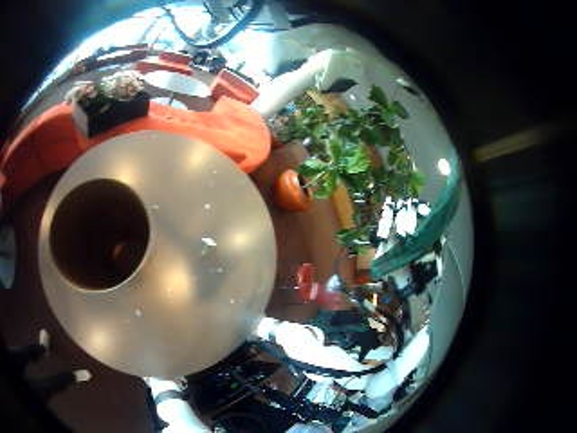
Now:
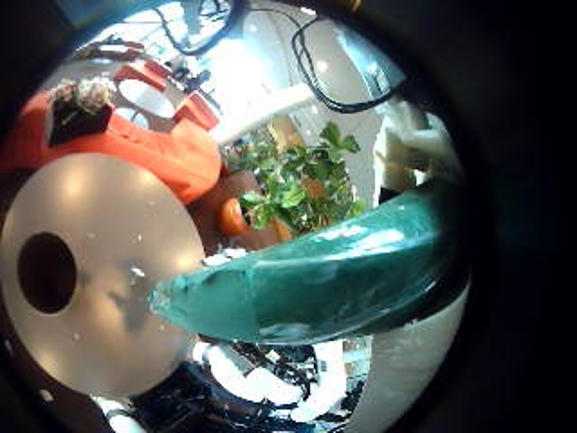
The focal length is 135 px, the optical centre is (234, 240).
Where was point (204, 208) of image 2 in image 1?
[259, 182]
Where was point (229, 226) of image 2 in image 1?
[288, 199]
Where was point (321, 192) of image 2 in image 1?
[380, 160]
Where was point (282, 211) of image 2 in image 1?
[347, 179]
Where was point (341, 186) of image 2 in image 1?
[400, 155]
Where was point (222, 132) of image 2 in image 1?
[264, 103]
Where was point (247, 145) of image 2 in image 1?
[293, 114]
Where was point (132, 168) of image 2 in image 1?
[189, 140]
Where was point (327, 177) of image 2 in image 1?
[385, 144]
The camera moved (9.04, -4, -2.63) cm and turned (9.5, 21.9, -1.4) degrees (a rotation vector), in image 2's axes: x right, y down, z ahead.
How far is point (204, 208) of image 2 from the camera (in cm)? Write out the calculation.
Same point in image 1: (259, 182)
Lens distortion: small
Corrected for the turn = (259, 182) rotated by (-9.5, -21.9, 1.4) degrees = (208, 207)
Disparity in x = 208 - 204 = 4 px, too small to triangulate
Depth by eye ≈ 211.4 cm
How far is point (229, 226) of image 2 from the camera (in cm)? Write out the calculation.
Same point in image 1: (288, 199)
Lens distortion: small
Corrected for the turn = (288, 199) rotated by (-9.5, -21.9, 1.4) degrees = (233, 225)
Disparity in x = 233 - 229 = 4 px, too small to triangulate
Depth by eye ≈ 200.8 cm
